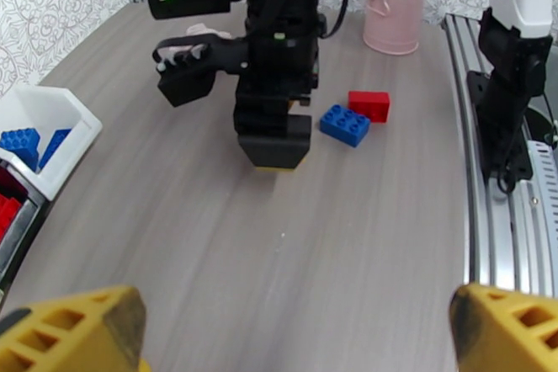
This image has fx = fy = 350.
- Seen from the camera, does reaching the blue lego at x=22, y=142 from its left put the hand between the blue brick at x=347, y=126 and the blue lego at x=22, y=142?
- no
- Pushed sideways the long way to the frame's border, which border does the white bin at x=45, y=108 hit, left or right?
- right
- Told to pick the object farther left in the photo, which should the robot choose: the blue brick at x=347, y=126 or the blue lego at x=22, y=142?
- the blue lego
